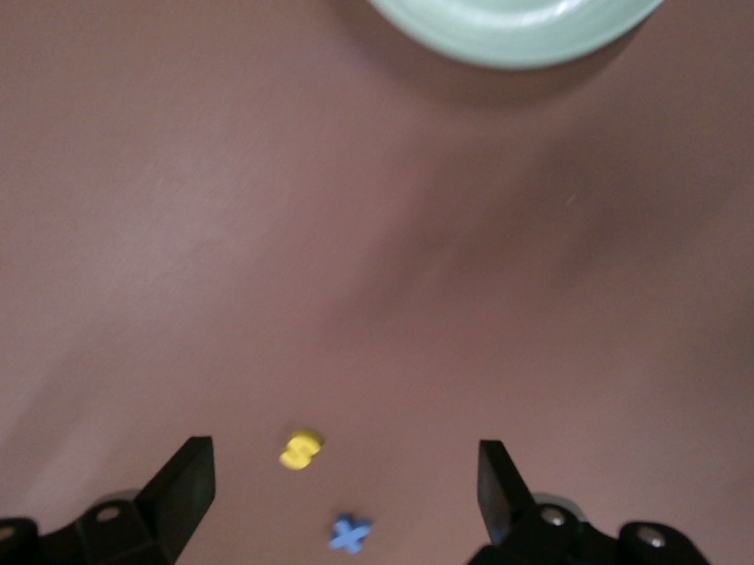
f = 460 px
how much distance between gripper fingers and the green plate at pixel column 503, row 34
About 0.219 m.

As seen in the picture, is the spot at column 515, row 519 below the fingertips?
Yes.

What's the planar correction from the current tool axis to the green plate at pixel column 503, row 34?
0.077 m to the right, 0.181 m up.

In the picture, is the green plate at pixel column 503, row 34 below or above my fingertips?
Above.

